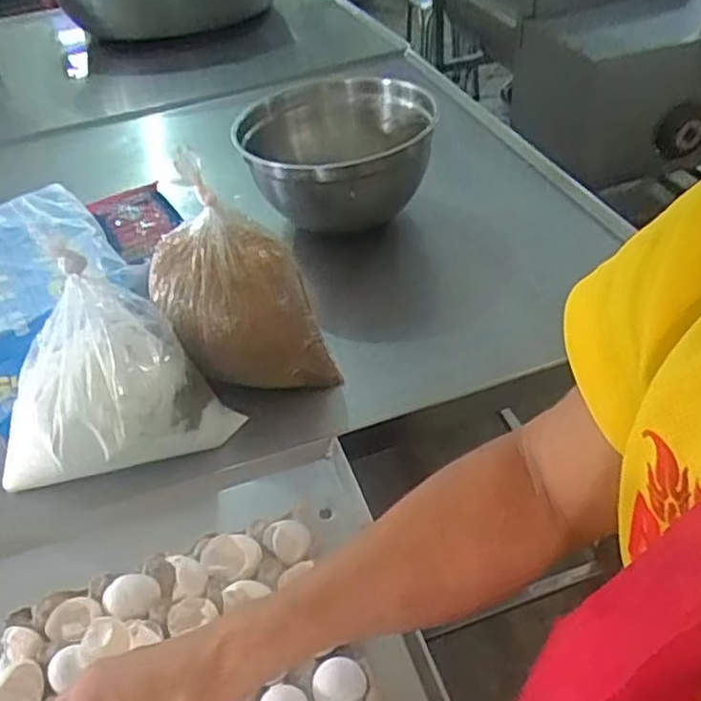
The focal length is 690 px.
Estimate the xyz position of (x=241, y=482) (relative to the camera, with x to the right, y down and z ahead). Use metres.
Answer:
(-0.120, 0.145, 0.750)

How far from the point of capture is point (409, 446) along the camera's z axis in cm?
83.3

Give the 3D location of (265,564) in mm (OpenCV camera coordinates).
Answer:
(-77, 194, 617)

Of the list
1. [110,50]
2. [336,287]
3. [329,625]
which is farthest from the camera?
[110,50]

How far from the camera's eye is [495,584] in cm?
41.9

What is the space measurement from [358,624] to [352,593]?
2.0 centimetres

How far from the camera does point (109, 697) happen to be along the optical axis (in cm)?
37.8

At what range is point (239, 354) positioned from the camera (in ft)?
2.65

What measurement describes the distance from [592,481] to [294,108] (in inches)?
40.16

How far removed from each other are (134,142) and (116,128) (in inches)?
1.83

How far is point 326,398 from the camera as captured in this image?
864 millimetres

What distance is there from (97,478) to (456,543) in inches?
18.82

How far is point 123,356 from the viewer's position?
0.72 m

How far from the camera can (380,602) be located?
40.7cm

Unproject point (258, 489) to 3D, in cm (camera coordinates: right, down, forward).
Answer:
(-10.2, 15.4, 75.6)

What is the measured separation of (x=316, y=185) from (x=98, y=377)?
0.44m

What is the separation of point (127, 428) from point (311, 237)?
1.466ft

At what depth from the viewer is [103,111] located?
1560mm

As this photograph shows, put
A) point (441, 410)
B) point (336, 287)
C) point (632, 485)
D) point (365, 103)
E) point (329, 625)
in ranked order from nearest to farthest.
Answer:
point (632, 485) < point (329, 625) < point (441, 410) < point (336, 287) < point (365, 103)

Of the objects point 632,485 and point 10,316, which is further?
point 10,316

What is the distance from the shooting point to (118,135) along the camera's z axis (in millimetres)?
1571

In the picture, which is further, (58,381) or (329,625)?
(58,381)

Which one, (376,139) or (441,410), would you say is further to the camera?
(376,139)
